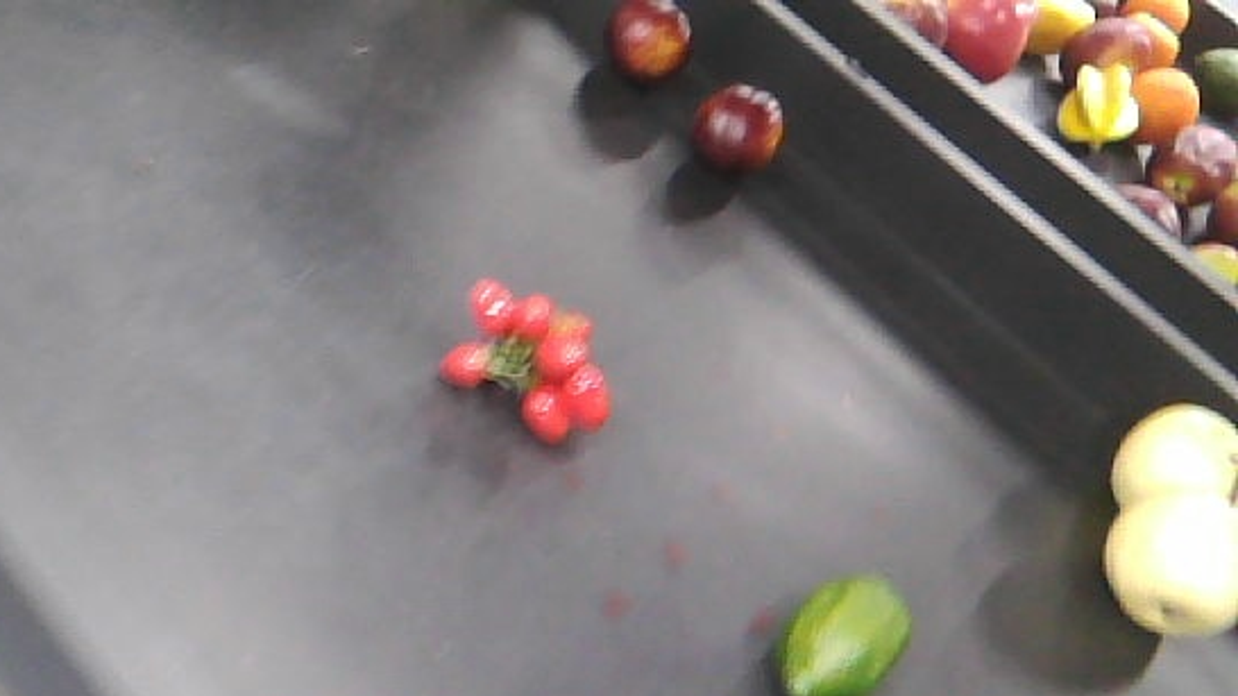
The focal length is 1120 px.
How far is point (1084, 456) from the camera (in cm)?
78.8
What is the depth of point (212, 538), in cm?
47.4
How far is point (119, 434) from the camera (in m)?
0.488
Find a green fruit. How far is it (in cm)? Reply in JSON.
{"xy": [846, 635], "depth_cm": 52.0}
